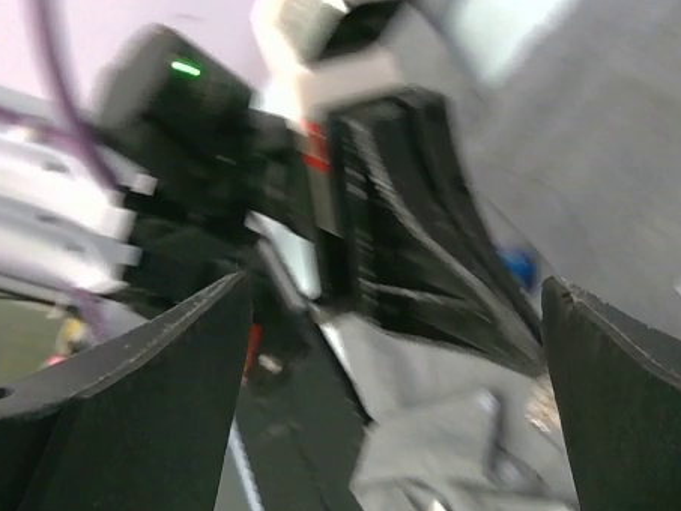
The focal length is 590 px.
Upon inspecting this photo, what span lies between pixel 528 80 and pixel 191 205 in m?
0.257

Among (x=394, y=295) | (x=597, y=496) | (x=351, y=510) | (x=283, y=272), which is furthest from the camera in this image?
(x=283, y=272)

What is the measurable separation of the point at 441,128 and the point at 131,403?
0.610 ft

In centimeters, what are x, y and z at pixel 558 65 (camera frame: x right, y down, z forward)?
(15.6, -13.6, 39.9)

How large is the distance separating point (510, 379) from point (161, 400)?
0.294 metres

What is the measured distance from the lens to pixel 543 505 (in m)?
0.306

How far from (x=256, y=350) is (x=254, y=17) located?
0.422 meters

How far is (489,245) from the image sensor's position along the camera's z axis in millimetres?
236

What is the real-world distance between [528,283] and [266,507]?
0.276 meters

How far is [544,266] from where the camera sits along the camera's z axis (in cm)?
36.2

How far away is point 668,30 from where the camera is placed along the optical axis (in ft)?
1.124

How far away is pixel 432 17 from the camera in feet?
1.694

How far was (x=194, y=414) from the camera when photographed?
11.3 centimetres

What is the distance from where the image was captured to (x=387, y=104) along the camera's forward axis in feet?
0.769

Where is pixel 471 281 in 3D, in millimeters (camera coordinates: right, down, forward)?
(51, 10, 227)

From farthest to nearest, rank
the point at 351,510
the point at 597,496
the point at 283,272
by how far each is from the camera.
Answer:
1. the point at 283,272
2. the point at 351,510
3. the point at 597,496

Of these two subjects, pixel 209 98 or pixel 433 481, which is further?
pixel 433 481

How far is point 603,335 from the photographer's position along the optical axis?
0.327ft

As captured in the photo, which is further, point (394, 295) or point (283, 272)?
point (283, 272)

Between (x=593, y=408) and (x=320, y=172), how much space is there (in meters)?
0.150

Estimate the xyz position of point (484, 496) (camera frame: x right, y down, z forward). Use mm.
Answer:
(82, 137, 334)

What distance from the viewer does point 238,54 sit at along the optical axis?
0.750 m

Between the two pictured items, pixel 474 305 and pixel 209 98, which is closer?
pixel 474 305
